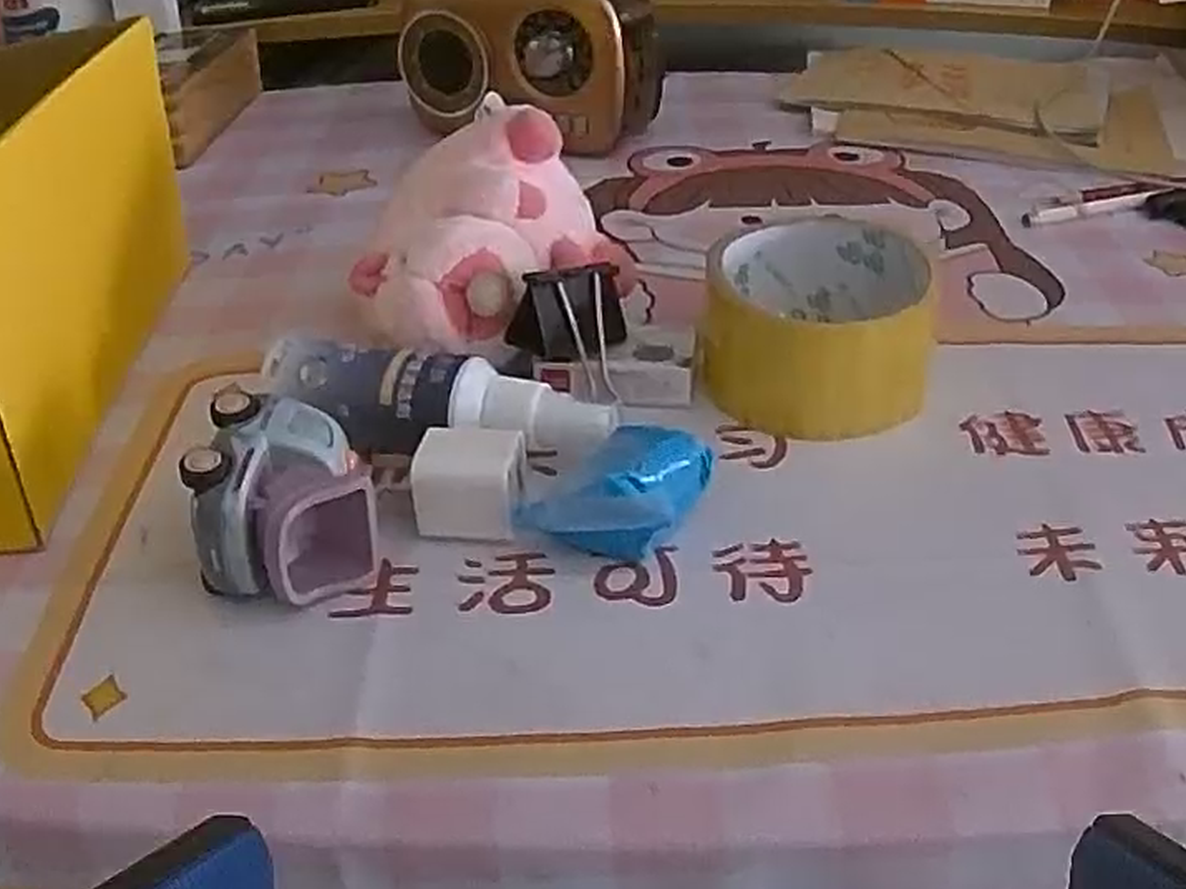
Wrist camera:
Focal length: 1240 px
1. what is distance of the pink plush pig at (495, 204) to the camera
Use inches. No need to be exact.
It's about 16 inches away.
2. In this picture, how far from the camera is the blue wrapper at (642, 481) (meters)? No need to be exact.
The depth is 0.34 meters.
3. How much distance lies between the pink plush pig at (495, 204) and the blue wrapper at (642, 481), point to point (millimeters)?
roughly 126 millimeters
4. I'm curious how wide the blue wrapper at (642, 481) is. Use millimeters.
My estimate is 30 millimeters.
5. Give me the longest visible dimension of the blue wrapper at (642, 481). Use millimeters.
About 47 millimeters.
